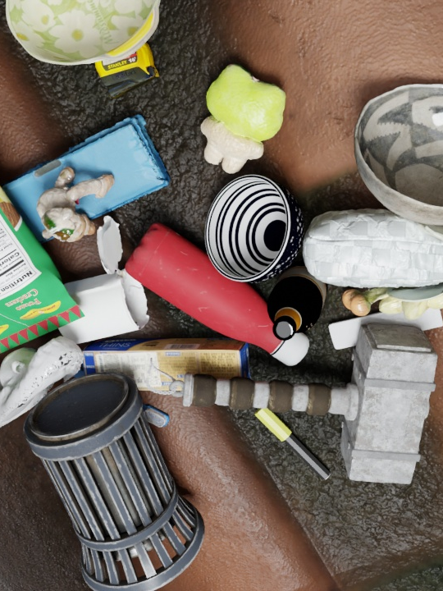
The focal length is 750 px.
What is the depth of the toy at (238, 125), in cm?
85.1
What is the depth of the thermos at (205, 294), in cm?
89.8
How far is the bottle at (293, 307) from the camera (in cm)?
82.3
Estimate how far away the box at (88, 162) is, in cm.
91.1
